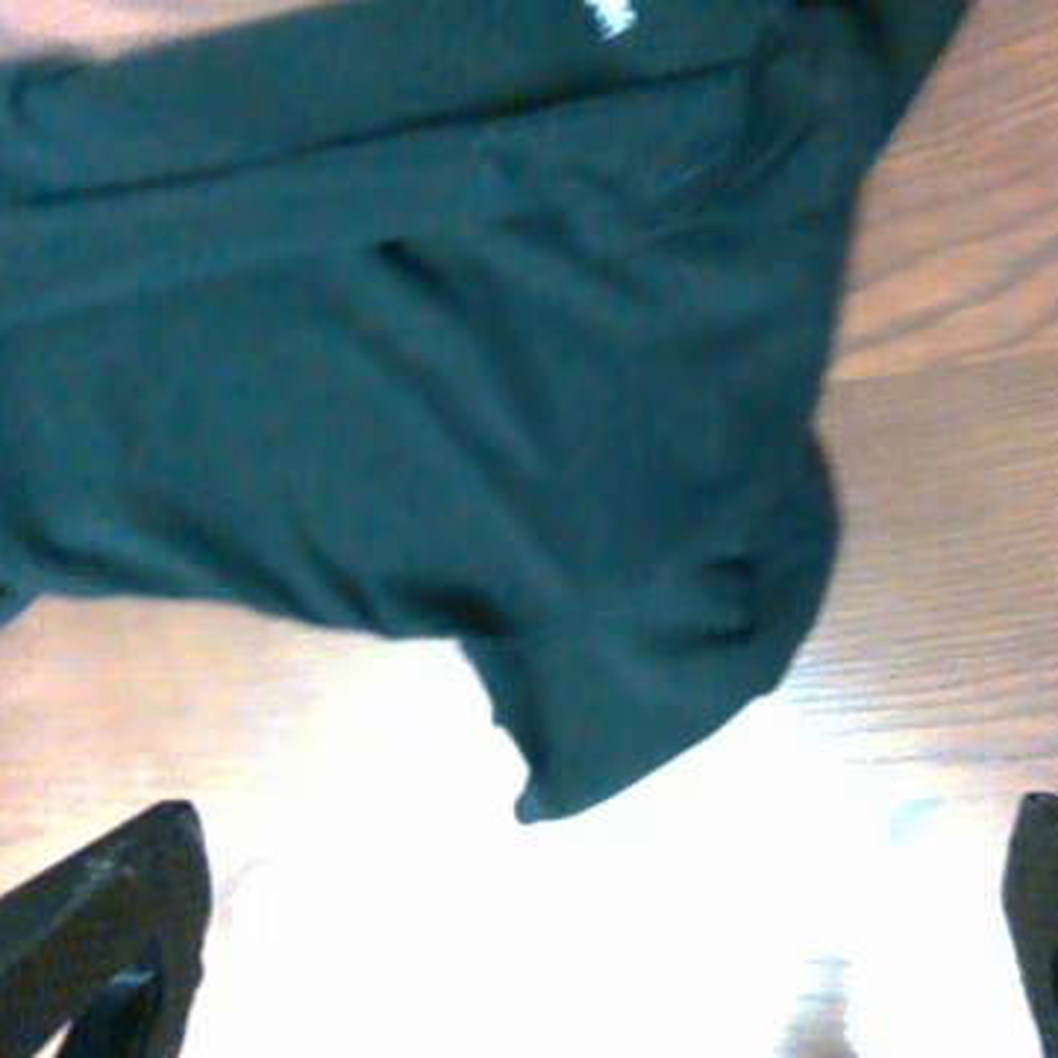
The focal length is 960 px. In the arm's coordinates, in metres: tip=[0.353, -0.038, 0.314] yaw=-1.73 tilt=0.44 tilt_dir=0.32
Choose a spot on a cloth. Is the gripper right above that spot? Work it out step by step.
Cloth: pixel (324, 295)
Where the gripper would land: (760, 577)
Gap right in the picture ≈ -0.204 m
Gap up in the picture ≈ 0.126 m
Picture right, in the arm's axes = (cos(yaw), sin(yaw)) = (cos(-1.73), sin(-1.73)) = (-0.159, -0.987)
Picture up, in the arm's axes = (-sin(yaw), cos(yaw)) = (0.987, -0.159)
Move = gap right × picture right + gap up × picture up = -0.204 × (-0.159, -0.987) + 0.126 × (0.987, -0.159) = (0.157, 0.181) m
Goal = tip + move = (0.353, -0.038) + (0.157, 0.181) = (0.510, 0.143) m
Length of the move = √(0.157² + 0.181²) = 0.240 m
Lined up (within 0.02 m)? 0.240 ≥ 0.02, so no
